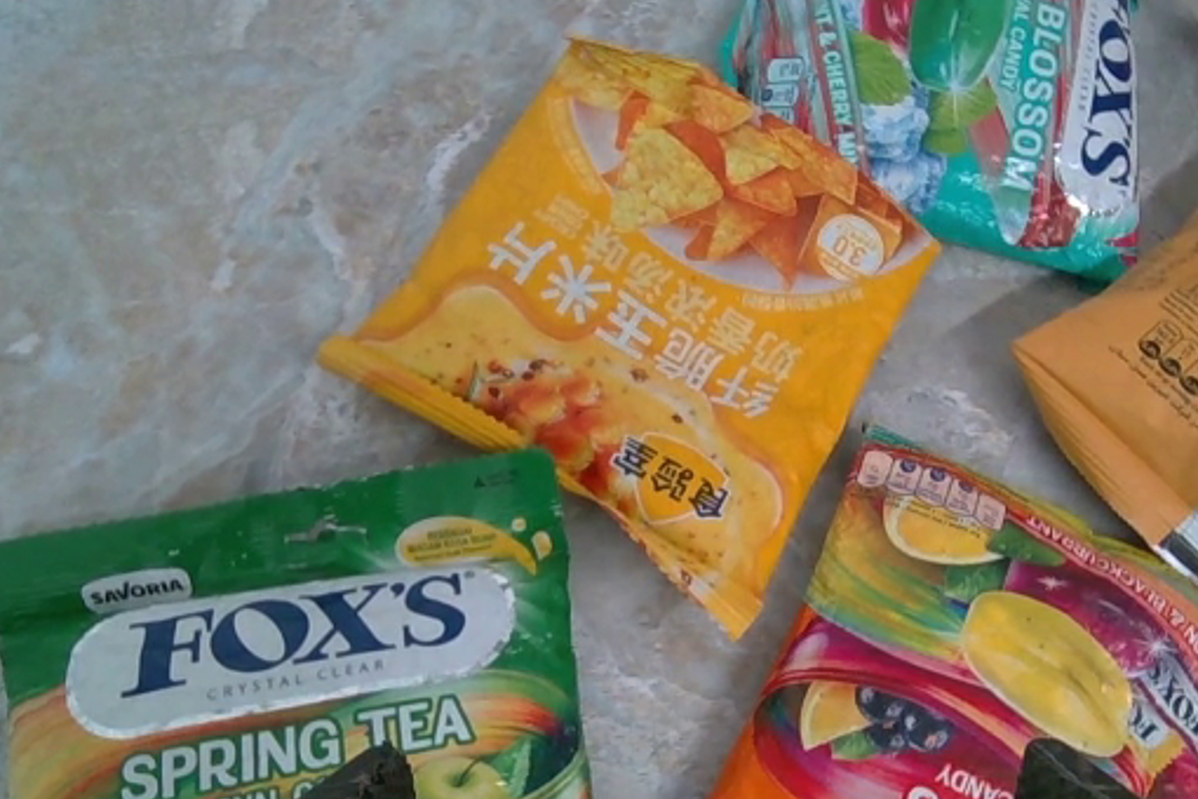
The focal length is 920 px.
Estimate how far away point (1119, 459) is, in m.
0.27
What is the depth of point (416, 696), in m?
0.21
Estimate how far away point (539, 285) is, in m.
0.25
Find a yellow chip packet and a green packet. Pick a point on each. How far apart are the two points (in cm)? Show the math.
Yellow chip packet: at (635, 358), depth ≈ 25.8 cm
Green packet: at (285, 682), depth ≈ 20.7 cm
Offset in the image plane ≈ 11.0 cm
Depth offset = 25.8 - 20.7 = 5.1 cm
Straight-line distance = sqrt(offset in the image plane^2 + depth offset^2) = sqrt(11.0^2 + 5.1^2) = 12.1 cm
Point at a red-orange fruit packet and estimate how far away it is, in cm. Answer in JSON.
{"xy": [987, 779], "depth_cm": 22.1}
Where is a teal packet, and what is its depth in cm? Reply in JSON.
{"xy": [966, 52], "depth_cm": 29.2}
